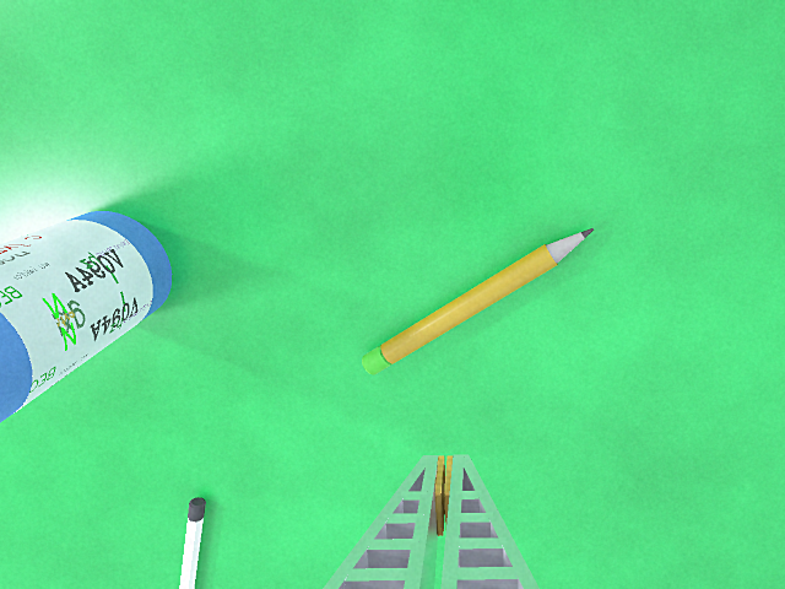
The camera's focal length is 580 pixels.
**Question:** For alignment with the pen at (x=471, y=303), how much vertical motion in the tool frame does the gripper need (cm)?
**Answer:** up: 0.9 cm

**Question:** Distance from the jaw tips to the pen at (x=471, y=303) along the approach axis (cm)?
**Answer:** approx. 9.7 cm

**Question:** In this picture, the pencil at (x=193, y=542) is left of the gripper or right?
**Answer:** left

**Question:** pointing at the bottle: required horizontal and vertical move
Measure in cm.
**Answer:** left: 12.7 cm / up: 2.7 cm

